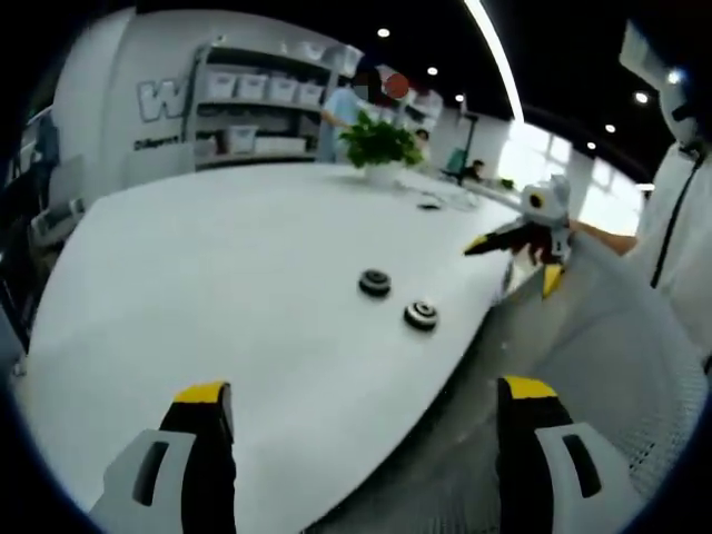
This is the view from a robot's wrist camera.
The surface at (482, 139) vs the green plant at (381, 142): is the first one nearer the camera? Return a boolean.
false
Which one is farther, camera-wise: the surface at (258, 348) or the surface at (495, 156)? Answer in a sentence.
The surface at (495, 156) is the more distant one.
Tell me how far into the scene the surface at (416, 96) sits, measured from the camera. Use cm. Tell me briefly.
Roughly 334.3 centimetres from the viewpoint.
